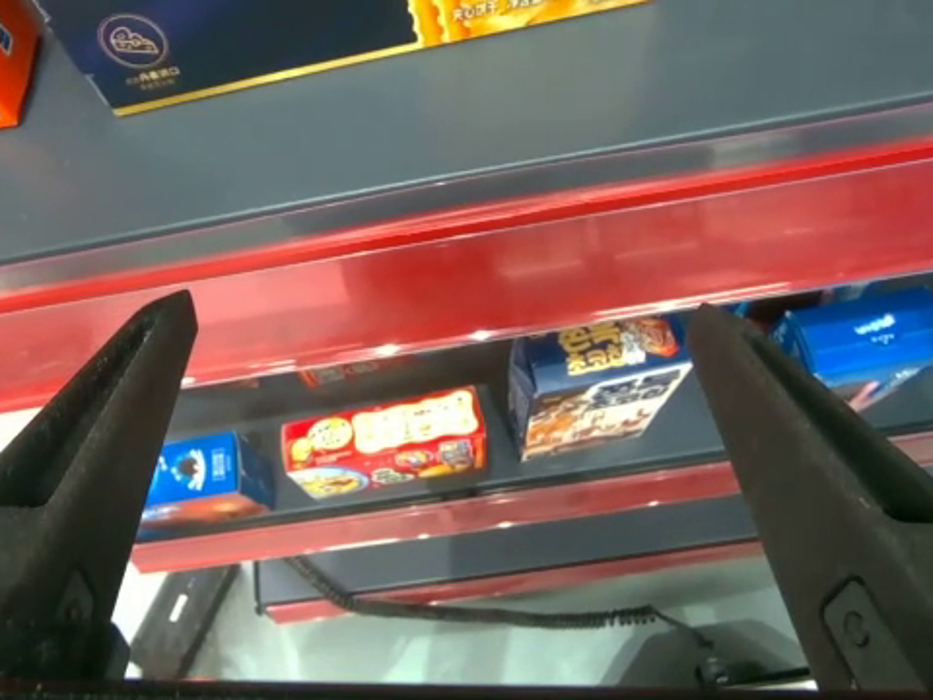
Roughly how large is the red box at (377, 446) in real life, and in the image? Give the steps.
Real span ≈ 14.4 cm
Opposite edges: (287, 465), (485, 425)
Apparent span = √((485 − 287)² + (465 − 425)²) = 202 px
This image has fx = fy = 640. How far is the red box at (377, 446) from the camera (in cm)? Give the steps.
Depth = focal length × real span ÷ apparent span = 640 × 14.4 ÷ 202 = 45.6 cm
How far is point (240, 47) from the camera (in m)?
0.163
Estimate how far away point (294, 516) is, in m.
0.511
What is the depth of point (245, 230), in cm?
15.9
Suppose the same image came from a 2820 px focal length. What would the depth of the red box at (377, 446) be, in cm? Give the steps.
Depth = focal length × real span ÷ apparent span = 2820 × 14.4 ÷ 202 = 201.0 cm
